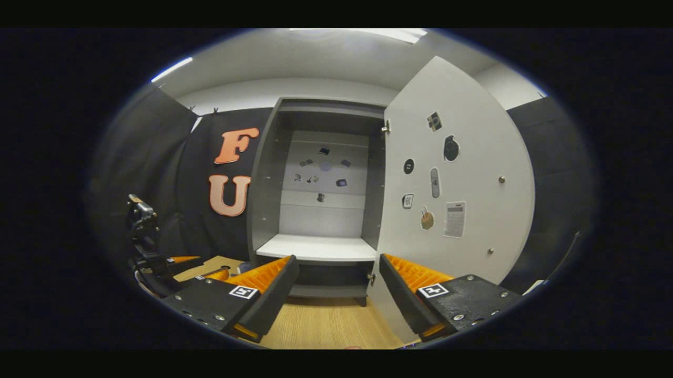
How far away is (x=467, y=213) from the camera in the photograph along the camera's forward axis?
0.504 ft

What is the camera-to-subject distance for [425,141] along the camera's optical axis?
0.839 feet

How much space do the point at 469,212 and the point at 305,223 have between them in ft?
2.239

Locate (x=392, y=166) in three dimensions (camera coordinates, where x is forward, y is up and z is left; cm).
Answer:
(41.4, 7.9, -14.2)

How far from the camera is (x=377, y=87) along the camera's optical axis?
166.4cm

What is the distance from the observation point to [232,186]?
35.16 inches

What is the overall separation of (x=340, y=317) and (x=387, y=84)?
2600 millimetres

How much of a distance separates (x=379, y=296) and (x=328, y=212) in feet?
1.526

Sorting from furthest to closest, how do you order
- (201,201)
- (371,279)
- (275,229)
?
(201,201) → (275,229) → (371,279)

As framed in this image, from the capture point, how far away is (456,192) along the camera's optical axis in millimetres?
178

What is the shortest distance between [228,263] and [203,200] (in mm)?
502

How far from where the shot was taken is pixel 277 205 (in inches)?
27.12

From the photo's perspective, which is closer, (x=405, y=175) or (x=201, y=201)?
(x=405, y=175)

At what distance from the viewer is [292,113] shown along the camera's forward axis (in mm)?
529

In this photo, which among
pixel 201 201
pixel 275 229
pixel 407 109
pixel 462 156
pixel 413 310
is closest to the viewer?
pixel 413 310

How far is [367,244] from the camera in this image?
2.088 ft

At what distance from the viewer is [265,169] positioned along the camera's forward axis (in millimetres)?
487

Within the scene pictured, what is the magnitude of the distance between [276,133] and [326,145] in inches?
11.76

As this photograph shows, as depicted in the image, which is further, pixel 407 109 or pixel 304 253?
pixel 304 253

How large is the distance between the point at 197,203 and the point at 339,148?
1.026 m

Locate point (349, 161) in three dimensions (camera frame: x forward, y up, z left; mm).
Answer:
(777, 171, -58)

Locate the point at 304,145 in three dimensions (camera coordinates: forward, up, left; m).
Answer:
(0.755, 0.257, 0.159)

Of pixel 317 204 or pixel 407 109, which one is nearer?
pixel 407 109
